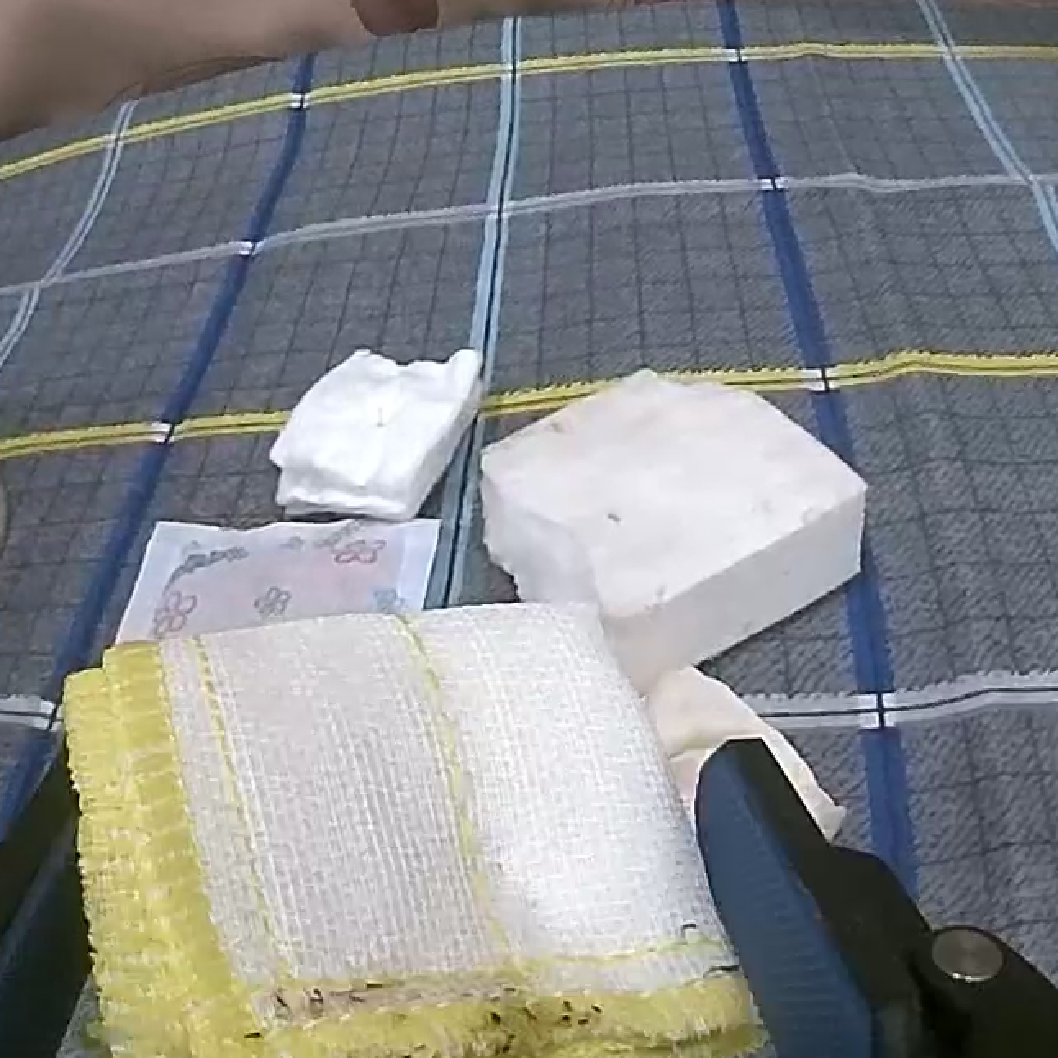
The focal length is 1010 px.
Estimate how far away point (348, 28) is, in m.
0.485
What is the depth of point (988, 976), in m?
0.068
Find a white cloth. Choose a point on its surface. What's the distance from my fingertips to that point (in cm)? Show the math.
Where the fingertips would meet: pixel (423, 770), depth ≈ 12.9 cm
White cloth: pixel (361, 447), depth ≈ 27.0 cm
Ahead = object depth − fingertip depth = 27.0 − 12.9 = 14.1 cm
Right of the fingertips ≈ -1.6 cm
Down from the fingertips ≈ -4.8 cm
Total distance = √(ahead² + right² + down²) = √(14.1² + (-1.6)² + (-4.8)²) = 15.0 cm
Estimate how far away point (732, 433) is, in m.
0.227
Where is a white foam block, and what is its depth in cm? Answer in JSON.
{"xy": [670, 506], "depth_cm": 21.5}
